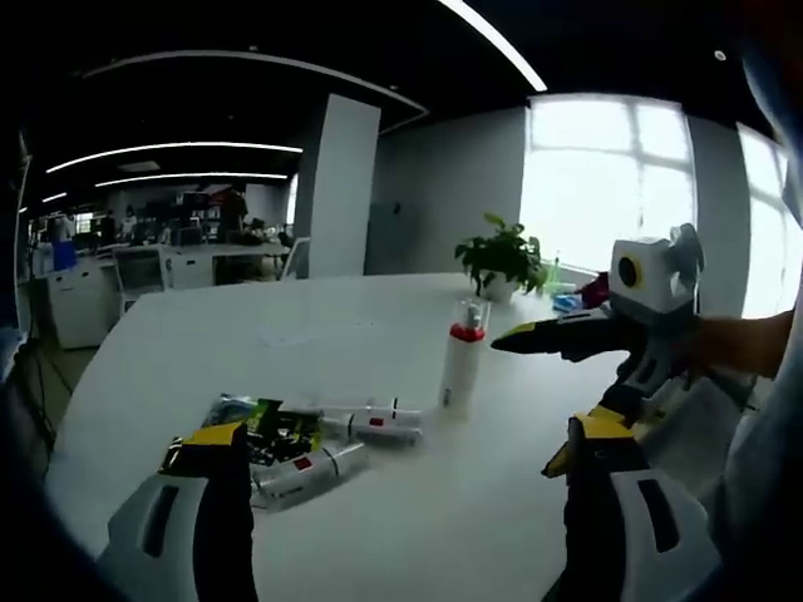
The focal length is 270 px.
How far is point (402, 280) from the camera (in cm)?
134.0
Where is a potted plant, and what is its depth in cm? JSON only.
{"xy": [503, 262], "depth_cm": 97.2}
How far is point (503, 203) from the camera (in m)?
2.446
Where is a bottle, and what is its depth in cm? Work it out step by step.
Location: (467, 332)
Endpoints: (447, 352), (478, 359)
Apparent size = sqrt((478 - 447)**2 + (359 - 352)**2) = 32 px
True size ~ 4.0 cm
Distance from the camera = focal length * true size / apparent size = 270 * 4.0 / 32 = 33.8 cm
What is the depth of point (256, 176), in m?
4.326
